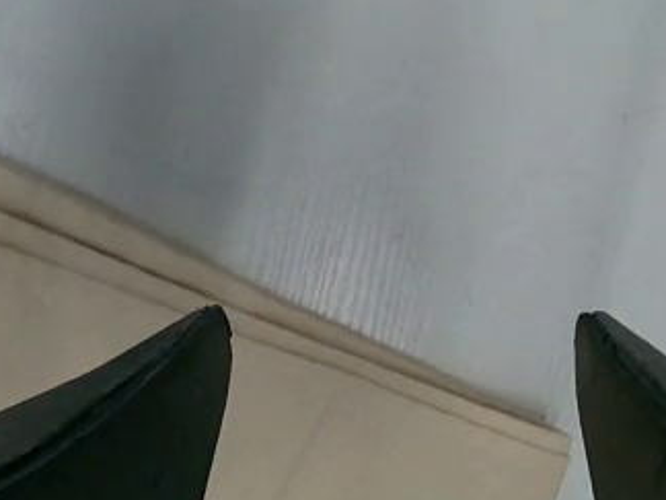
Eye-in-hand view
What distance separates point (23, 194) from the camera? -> 9.4 in from the camera.
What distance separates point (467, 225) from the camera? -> 11.1 in from the camera.
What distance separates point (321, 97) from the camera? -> 10.3 in from the camera.
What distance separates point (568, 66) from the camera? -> 11.3 in from the camera.
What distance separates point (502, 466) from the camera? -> 11.7 in from the camera.
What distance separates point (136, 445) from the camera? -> 4.2 in from the camera.
